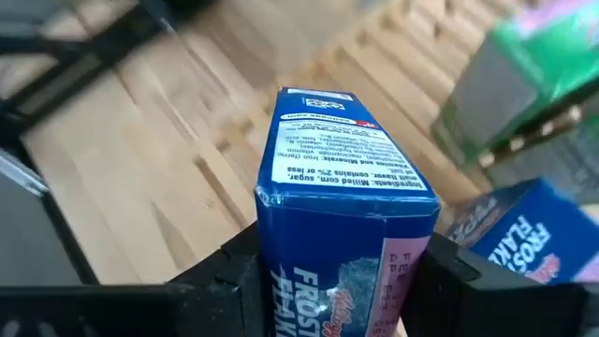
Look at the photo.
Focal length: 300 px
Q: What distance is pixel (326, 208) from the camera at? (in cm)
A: 6.5 centimetres.
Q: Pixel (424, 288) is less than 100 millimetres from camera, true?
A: yes
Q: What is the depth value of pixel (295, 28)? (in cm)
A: About 49.3 centimetres from the camera.
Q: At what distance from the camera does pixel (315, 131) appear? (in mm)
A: Somewhere near 92 millimetres.
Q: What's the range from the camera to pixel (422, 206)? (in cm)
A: Looks like 6.7 centimetres.
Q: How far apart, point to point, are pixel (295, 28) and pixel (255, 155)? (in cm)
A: Around 31.5 centimetres.
